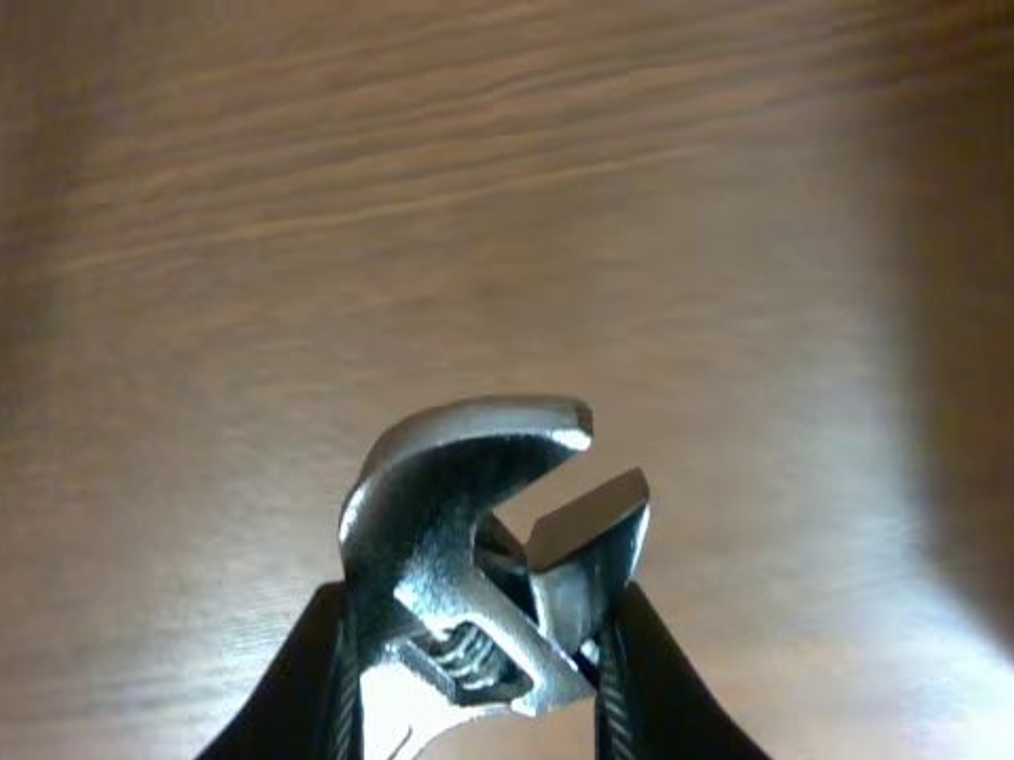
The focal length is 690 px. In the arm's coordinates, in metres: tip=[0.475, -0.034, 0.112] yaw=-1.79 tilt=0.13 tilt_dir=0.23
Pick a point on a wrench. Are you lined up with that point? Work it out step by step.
Wrench: pixel (460, 485)
Where the gripper would land: (488, 625)
Offset right in the picture ≈ -0.004 m
Offset up in the picture ≈ 0.022 m
Picture right, in the arm's axes = (cos(yaw), sin(yaw)) = (cos(-1.79), sin(-1.79)) = (-0.217, -0.976)
Picture up, in the arm's axes = (-sin(yaw), cos(yaw)) = (0.976, -0.217)
Move = offset right × picture right + offset up × picture up = -0.004 × (-0.217, -0.976) + 0.022 × (0.976, -0.217) = (0.022, -0.001) m
Target = tip + move = (0.475, -0.034) + (0.022, -0.001) = (0.497, -0.035) m
Length of the move = √(0.022² + (-0.001)²) = 0.022 m
Lined up (within 0.02 m)? 0.022 ≥ 0.02, so no
